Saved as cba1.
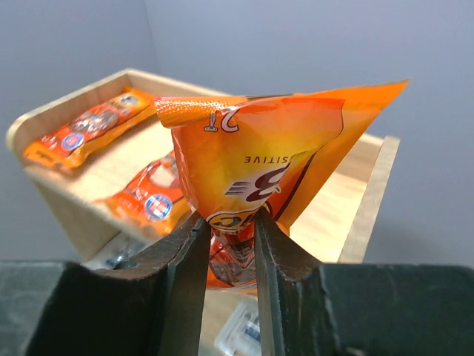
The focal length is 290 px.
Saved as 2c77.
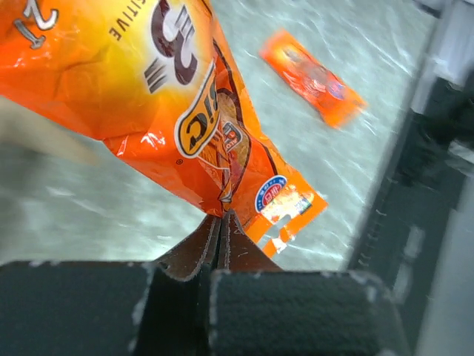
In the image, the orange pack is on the right.
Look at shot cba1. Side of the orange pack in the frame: left.
